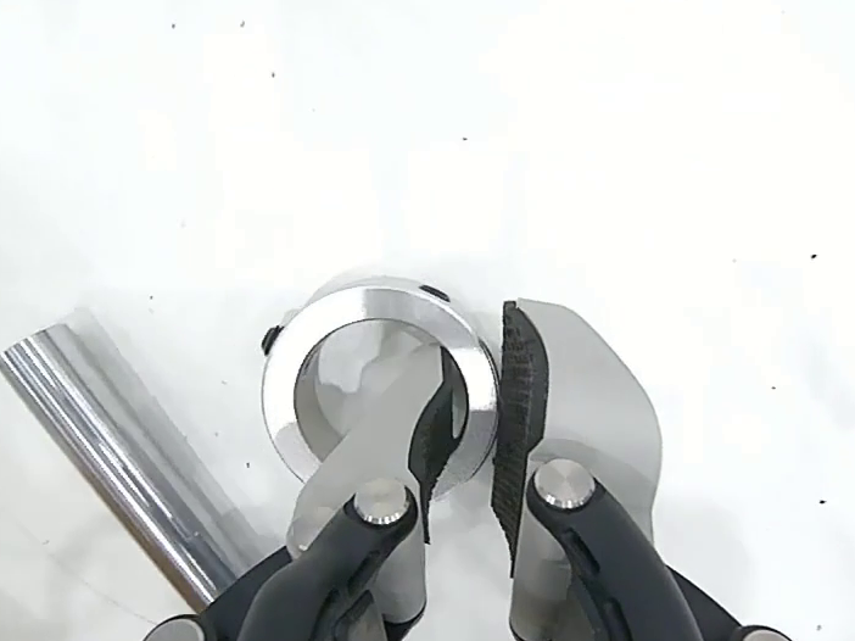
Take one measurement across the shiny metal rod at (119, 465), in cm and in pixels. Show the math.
Actual size ≈ 1.6 cm
Edges: (93, 487), (153, 439)
Size in the image = √((153 - 93)² + (487 - 439)²) = 77 px
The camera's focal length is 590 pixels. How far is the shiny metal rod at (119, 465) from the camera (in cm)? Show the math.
Depth = focal length × actual size / size in the image = 590 × 1.6 / 77 = 12.3 cm
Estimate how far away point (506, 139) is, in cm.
12.0
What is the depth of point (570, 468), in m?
0.08
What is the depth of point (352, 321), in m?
0.12
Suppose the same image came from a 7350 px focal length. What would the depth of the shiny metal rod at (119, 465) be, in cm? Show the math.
Depth = focal length × actual size / size in the image = 7350 × 1.6 / 77 = 152.7 cm
